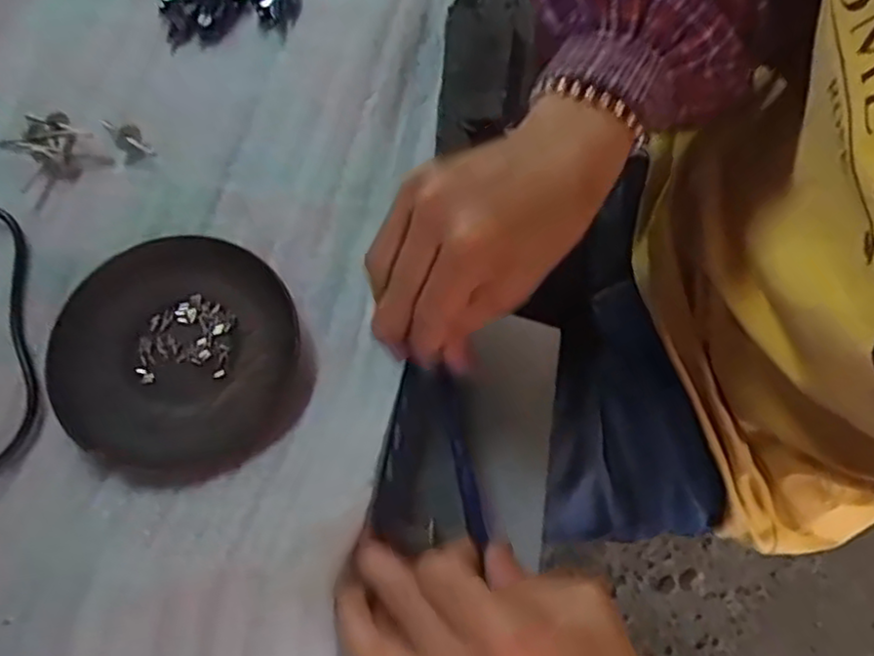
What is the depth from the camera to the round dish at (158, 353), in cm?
34.4
